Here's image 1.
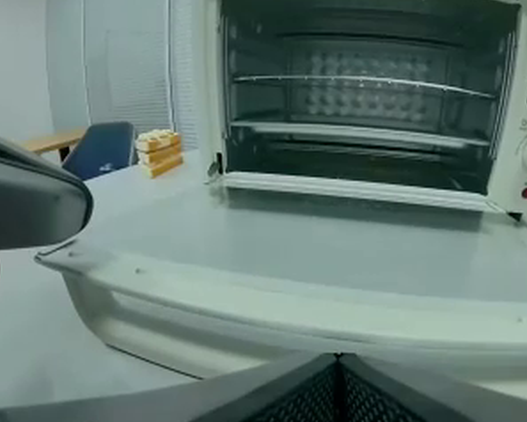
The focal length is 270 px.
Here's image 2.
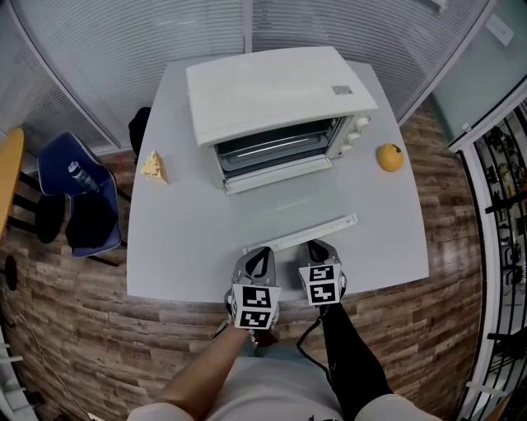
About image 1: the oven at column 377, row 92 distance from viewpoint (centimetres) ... 42.7
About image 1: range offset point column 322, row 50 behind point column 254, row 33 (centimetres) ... 9.6
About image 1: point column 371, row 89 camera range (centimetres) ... 42.8
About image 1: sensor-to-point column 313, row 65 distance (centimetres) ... 45.5
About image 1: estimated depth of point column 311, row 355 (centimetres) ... 9.7
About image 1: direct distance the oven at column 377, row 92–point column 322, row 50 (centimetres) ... 12.6
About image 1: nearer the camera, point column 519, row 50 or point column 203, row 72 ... point column 519, row 50
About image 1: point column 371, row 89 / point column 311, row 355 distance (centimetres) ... 46.5
